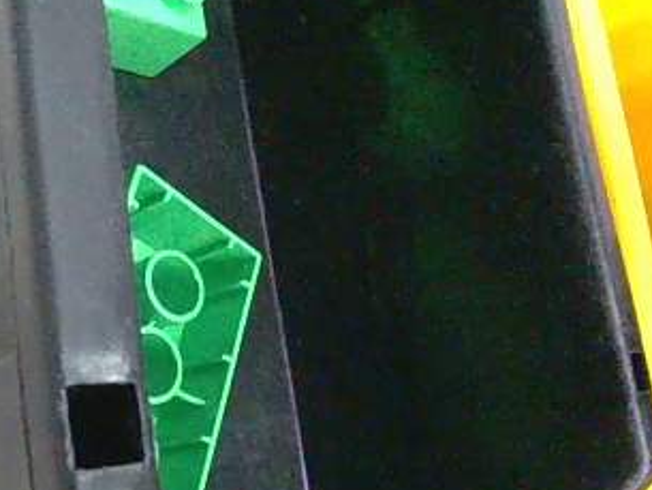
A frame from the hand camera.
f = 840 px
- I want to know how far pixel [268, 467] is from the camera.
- 18.4 centimetres
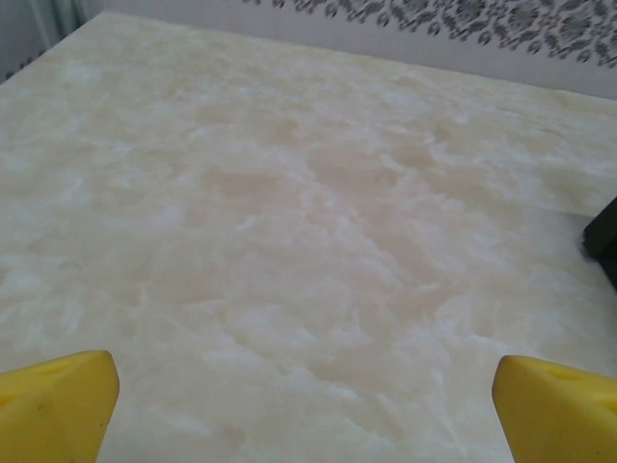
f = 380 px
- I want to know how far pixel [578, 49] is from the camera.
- 43.2 centimetres
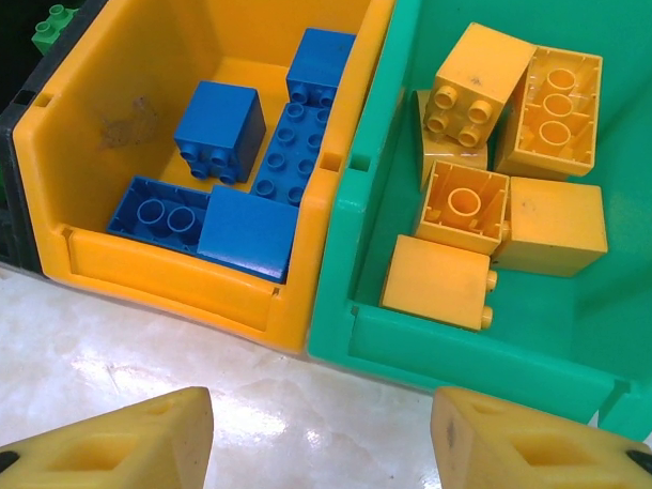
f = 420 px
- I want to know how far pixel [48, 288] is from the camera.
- 21.3 centimetres
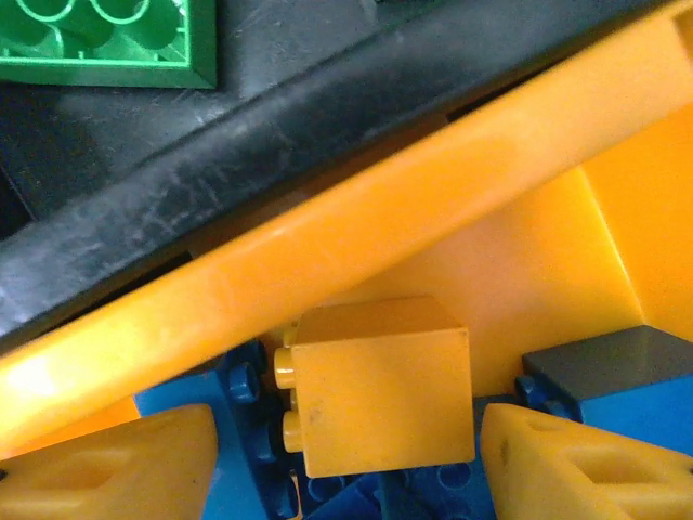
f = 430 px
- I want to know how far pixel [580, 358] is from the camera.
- 10.8 centimetres
